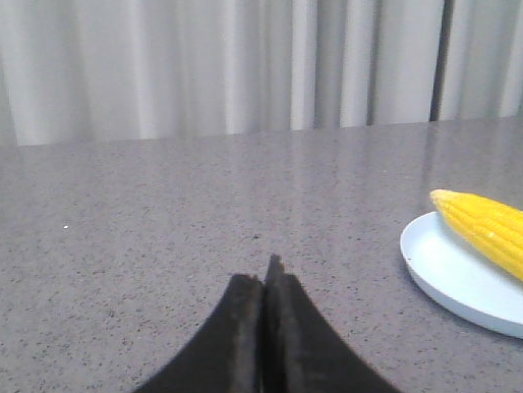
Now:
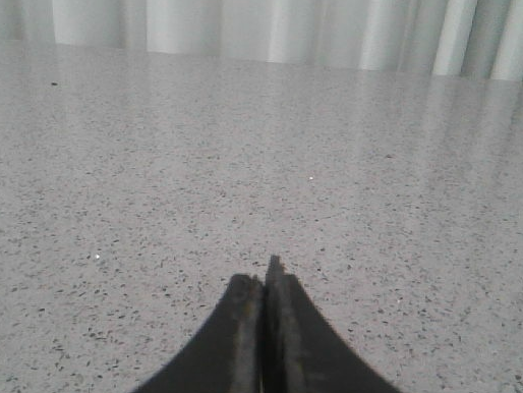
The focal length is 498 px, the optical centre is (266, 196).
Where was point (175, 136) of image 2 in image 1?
[59, 254]
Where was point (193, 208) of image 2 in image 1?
[84, 338]
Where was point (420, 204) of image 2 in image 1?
hidden
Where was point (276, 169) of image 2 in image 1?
[157, 274]
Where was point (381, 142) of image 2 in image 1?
[248, 221]
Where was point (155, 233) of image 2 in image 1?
[51, 376]
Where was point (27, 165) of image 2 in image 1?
out of view
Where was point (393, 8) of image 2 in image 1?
[247, 78]
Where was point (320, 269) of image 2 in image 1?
hidden
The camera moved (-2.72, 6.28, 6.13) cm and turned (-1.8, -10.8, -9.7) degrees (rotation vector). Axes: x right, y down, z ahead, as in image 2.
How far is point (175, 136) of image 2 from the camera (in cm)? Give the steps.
In image 1: (59, 254)
Lens distortion: small
Without the rotation = (59, 254) rotated by (1.8, 10.8, 9.7) degrees = (157, 209)
Parallax in y = 209 - 136 = 73 px
Pixels from centre = 209 - 196 = 13 px
Depth = (focal length × move down - pixels from centre × move ahead) / parallax = (498 × 6.28 - 13 × 6.13) / 73 = (3127.44 - 79.69) / 73 = 3047.75 / 73 = 41.8 cm
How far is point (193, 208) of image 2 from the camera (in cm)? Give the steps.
In image 1: (84, 338)
Lens distortion: small
Without the rotation = (84, 338) rotated by (1.8, 10.8, 9.7) degrees = (167, 291)
Parallax in y = 291 - 208 = 83 px
Pixels from centre = 291 - 196 = 95 px
Depth = (focal length × move down - pixels from centre × move ahead) / parallax = (498 × 6.28 - 95 × 6.13) / 83 = (3127.44 - 582.35) / 83 = 2545.09 / 83 = 30.7 cm
